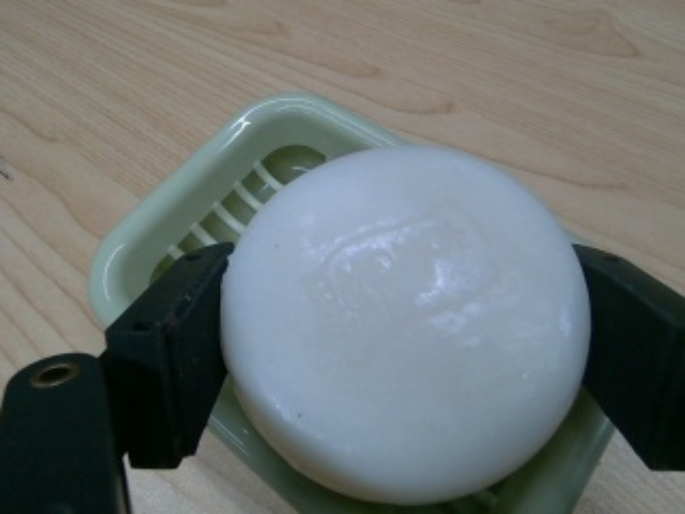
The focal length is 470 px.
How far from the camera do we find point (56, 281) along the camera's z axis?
0.502ft

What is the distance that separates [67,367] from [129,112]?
0.145 metres

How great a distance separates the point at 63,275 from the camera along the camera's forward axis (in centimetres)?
15.4

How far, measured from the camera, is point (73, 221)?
163 mm

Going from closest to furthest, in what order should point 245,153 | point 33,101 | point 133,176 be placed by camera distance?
point 245,153, point 133,176, point 33,101

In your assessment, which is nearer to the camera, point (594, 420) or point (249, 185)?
point (594, 420)

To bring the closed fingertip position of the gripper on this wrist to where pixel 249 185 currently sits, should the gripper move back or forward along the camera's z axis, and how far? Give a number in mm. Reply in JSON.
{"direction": "forward", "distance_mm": 27}

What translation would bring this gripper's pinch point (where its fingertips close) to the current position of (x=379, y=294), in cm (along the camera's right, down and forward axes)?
(-0.6, -0.2, -3.5)

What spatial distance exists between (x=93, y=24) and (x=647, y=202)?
237mm

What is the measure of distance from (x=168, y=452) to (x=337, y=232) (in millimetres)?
44

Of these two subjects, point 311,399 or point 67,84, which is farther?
point 67,84

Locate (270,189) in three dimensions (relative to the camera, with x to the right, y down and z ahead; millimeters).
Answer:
(-22, -21, 143)

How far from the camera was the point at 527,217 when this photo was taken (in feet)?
0.273

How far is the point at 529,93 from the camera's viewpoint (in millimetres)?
170

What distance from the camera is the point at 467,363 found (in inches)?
2.85

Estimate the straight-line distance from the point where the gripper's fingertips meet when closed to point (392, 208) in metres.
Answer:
0.034

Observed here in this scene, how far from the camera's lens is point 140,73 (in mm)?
194

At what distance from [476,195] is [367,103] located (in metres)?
0.103

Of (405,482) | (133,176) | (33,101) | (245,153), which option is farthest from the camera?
(33,101)

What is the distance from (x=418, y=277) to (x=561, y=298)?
0.96 inches

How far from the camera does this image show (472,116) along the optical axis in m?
0.168

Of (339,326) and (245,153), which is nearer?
(339,326)

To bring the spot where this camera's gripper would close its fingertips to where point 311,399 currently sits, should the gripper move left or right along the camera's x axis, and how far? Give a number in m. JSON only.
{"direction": "left", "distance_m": 0.017}

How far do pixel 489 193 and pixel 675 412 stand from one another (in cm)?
4.5

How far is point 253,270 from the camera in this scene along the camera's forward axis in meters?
0.084

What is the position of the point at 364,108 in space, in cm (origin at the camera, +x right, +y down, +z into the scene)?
(0.9, -5.6, 17.5)

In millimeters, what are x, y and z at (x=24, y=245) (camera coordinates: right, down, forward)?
(-108, -4, 161)
